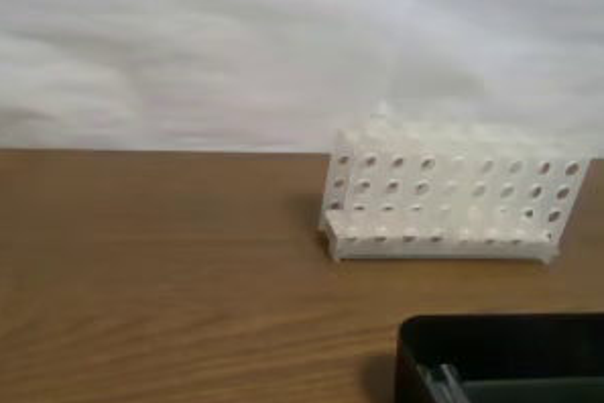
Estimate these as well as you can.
The width across the white perforated rack at (456, 190) works out to 10.0 cm.
The longest side of the white perforated rack at (456, 190) is approximately 19.5 cm.
Measured from the camera, the white perforated rack at (456, 190) is 48.5 cm away.
